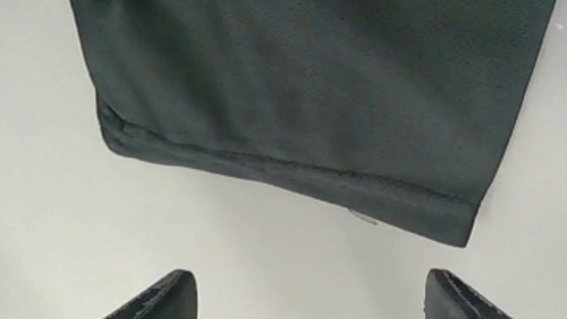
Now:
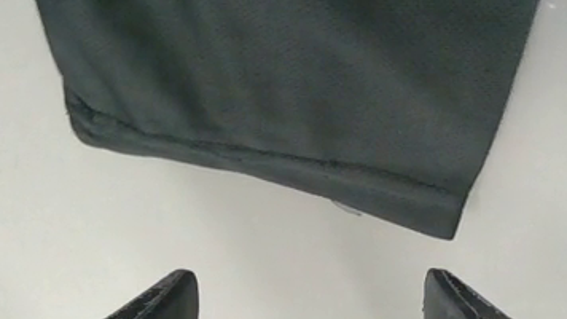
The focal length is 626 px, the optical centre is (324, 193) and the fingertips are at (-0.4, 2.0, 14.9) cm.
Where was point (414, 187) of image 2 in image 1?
[429, 196]
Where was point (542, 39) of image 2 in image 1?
[551, 55]
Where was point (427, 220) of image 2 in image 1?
[441, 229]
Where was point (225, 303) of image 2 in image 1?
[239, 311]
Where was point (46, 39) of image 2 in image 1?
[83, 53]
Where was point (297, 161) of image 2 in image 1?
[317, 171]
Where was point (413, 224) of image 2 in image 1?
[427, 232]
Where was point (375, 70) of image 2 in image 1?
[393, 85]
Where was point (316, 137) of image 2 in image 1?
[335, 149]
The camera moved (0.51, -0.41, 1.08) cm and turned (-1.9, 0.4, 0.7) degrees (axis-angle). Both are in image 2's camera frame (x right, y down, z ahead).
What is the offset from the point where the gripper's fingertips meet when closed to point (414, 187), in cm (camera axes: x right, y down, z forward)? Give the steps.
In image 1: (429, 196)
Lens distortion: small, but there's too little parallax to triangulate reliably
Estimated depth ≈ 20.2 cm
Right of the camera = (x − centre x) × depth ÷ focal length = (414 − 324) × 20.2 ÷ 626 = 2.9 cm
Down from the camera = (y − centre y) × depth ÷ focal length = (187 − 193) × 20.2 ÷ 626 = -0.2 cm
Offset = (right, down, depth) − fingertips = (2.9, -0.2, 20.2) − (-0.4, 2.0, 14.9) = (3.3, -2.2, 5.3) cm
Between the fingers? no
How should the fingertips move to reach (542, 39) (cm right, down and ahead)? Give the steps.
In image 1: (551, 55)
Lens distortion: small
With the camera's turn undone = (551, 55) rotated by (1.9, -0.4, -0.7) degrees = (546, 31)
Shift in y = 31 − 39 = -8 px, too small to triangulate
Estimated depth ≈ 16.4 cm
Right of the camera = (x − centre x) × depth ÷ focal length = (542 − 324) × 16.4 ÷ 626 = 5.7 cm
Down from the camera = (y − centre y) × depth ÷ focal length = (39 − 193) × 16.4 ÷ 626 = -4.0 cm
Offset = (right, down, depth) − fingertips = (5.7, -4.0, 16.4) − (-0.4, 2.0, 14.9) = (6.1, -6.0, 1.5) cm
Between the fingers? no
